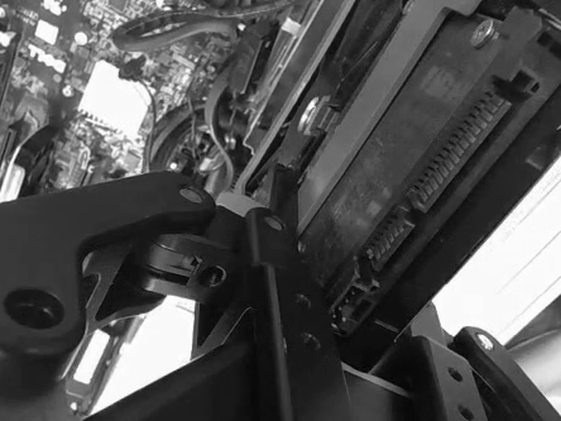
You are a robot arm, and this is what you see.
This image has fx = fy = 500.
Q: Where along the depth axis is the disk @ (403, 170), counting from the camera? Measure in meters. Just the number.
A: 0.106
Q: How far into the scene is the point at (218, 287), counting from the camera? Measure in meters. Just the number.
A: 0.109
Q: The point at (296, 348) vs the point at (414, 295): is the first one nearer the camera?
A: yes
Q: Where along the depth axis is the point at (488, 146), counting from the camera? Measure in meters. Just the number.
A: 0.091
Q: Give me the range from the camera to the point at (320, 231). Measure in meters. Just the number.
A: 0.128
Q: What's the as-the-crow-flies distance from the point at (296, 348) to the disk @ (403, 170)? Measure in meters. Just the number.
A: 0.047
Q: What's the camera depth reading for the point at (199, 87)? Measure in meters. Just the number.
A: 0.374
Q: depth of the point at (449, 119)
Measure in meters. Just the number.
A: 0.098
